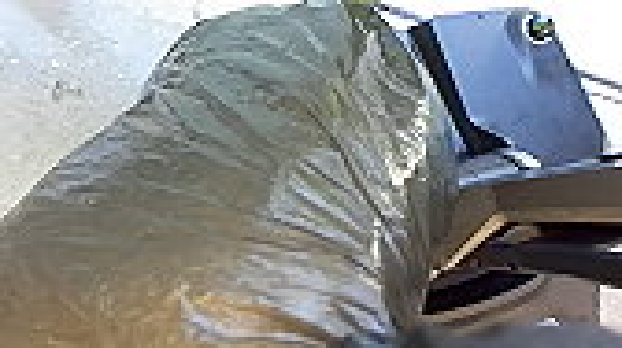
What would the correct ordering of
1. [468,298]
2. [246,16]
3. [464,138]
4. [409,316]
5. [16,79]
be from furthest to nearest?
[16,79]
[464,138]
[468,298]
[246,16]
[409,316]

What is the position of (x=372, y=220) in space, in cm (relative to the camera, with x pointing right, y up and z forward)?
(2.5, -1.9, 13.9)

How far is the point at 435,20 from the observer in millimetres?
549

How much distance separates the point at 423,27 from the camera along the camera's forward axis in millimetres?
566

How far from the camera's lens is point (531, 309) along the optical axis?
44.2 cm

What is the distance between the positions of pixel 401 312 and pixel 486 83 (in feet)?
1.677

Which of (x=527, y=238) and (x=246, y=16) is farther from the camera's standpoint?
(x=527, y=238)

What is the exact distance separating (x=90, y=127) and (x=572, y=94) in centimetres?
90.3

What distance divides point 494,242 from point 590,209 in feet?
0.285

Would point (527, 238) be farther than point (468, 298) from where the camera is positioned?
No

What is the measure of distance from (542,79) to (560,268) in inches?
17.52

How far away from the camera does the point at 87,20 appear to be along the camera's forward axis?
0.738 meters

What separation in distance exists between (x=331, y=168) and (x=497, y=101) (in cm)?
50.9

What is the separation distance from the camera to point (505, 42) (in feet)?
1.856

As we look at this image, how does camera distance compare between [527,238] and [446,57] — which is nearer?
[527,238]

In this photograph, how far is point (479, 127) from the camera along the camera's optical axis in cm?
51.2

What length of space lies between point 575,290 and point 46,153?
93.8cm

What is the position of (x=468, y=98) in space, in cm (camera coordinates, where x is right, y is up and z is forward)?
(24.6, 11.9, 52.5)

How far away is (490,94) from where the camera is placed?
21.02 inches

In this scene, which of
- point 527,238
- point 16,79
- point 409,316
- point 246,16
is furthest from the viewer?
point 16,79

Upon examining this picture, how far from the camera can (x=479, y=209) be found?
28.5 centimetres

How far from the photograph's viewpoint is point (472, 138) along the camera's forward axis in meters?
0.519

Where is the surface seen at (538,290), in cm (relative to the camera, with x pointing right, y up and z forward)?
(30.1, -15.4, 44.2)
